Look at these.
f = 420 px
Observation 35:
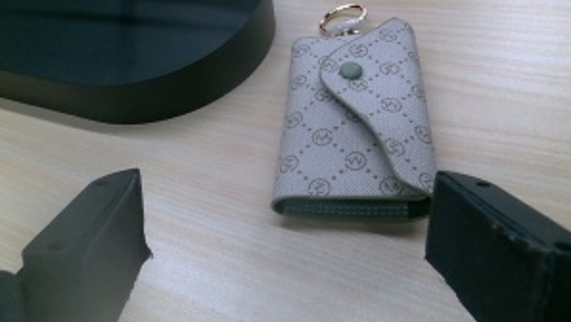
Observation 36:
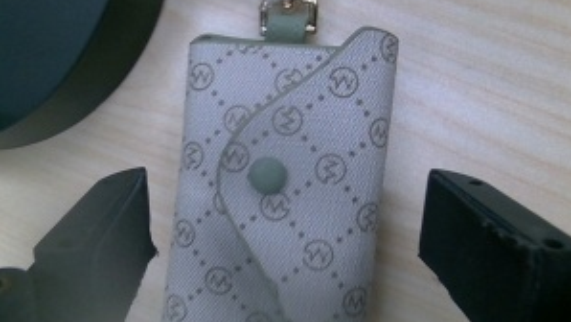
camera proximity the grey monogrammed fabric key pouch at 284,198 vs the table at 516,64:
grey monogrammed fabric key pouch
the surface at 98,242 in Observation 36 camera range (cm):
6.7
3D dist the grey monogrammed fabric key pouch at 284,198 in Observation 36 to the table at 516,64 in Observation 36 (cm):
8.6
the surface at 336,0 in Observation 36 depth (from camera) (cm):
14.2
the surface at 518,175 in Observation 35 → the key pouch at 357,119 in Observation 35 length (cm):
7.1
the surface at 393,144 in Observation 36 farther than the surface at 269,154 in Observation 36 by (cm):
2.5
